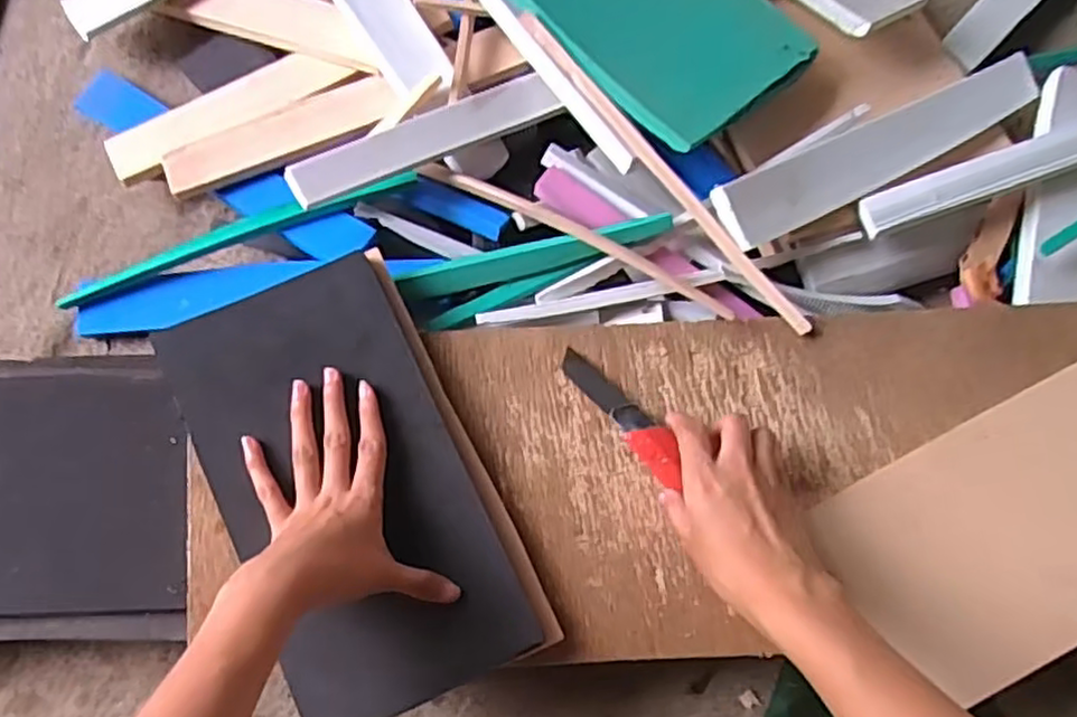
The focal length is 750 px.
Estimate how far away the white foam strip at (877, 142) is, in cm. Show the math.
Opposite edges: (721, 223), (1035, 82)
Real size: about 24.5 cm
Apparent size = sqrt((1035 - 721)^2 + (223 - 82)^2) = 344 px
Depth = focal length * real size / apparent size = 750 * 24.5 / 344 = 53.4 cm
